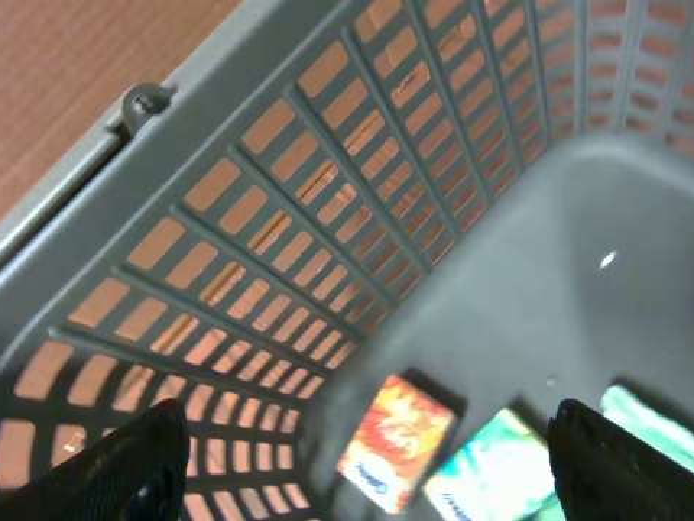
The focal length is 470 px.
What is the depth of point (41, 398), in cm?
20.2
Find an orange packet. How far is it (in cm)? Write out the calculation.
Pixel: (405, 426)
Opposite edges: (360, 425), (427, 464)
Size in the image = √((427 − 360)² + (464 − 425)²) = 78 px
Physical size ≈ 5.1 cm
Distance from the camera = focal length × physical size ÷ size in the image = 470 × 5.1 ÷ 78 = 30.7 cm
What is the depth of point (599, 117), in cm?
34.9
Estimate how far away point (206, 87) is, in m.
0.183
